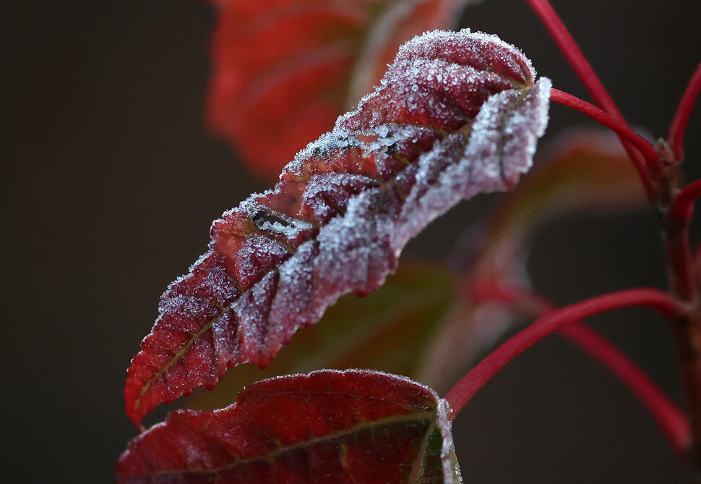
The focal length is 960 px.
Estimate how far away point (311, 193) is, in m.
0.095
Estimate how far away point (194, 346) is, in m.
0.095
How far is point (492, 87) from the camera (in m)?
0.099
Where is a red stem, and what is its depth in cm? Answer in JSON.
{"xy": [551, 327], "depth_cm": 10.9}
